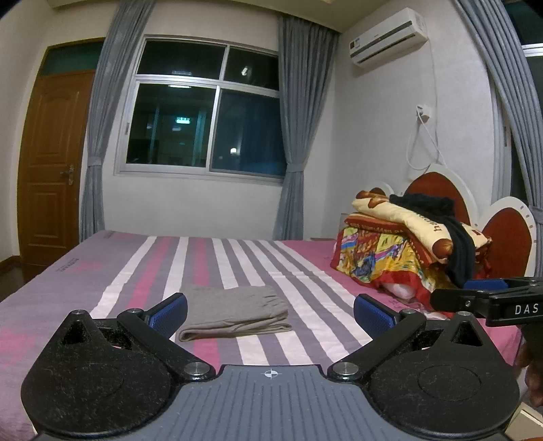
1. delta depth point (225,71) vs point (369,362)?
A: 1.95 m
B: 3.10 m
A
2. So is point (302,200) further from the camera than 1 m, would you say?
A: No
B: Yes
B
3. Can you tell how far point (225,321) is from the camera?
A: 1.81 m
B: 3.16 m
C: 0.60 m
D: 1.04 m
C
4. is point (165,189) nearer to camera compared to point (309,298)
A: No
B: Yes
A
